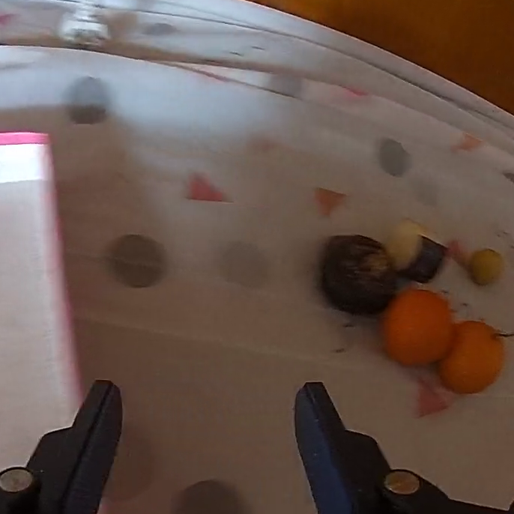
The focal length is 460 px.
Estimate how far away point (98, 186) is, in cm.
23.4
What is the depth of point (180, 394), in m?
0.18
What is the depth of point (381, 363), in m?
0.22
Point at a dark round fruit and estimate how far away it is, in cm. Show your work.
Location: (357, 278)
Edges: (358, 235), (358, 314)
Span in the image = 314 - 235 = 79 px
True span: about 4.1 cm
Depth = focal length * true span / span in the image = 460 * 4.1 / 79 = 23.9 cm
